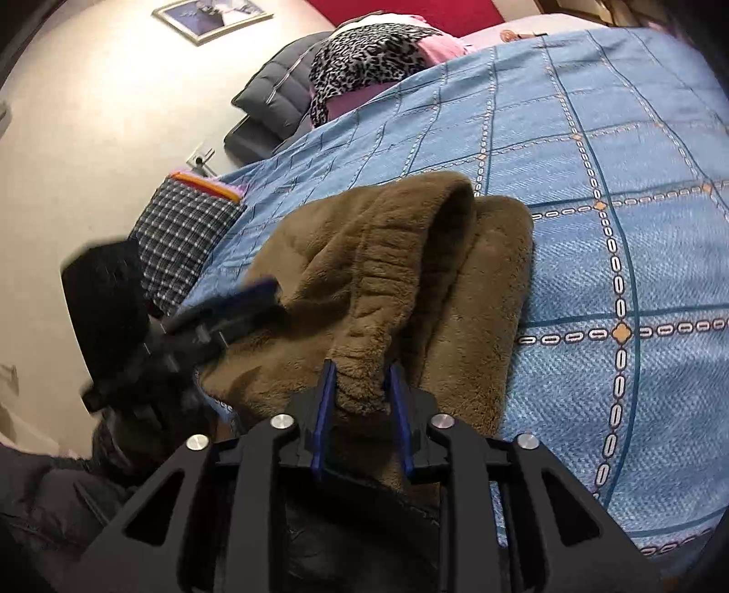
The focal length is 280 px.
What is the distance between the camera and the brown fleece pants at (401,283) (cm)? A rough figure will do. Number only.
13
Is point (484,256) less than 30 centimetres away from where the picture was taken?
Yes.
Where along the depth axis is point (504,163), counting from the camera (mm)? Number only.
278
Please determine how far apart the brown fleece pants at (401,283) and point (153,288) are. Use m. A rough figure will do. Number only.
0.91
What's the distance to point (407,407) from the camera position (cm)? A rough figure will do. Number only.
9
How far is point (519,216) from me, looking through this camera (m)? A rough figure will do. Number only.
0.17
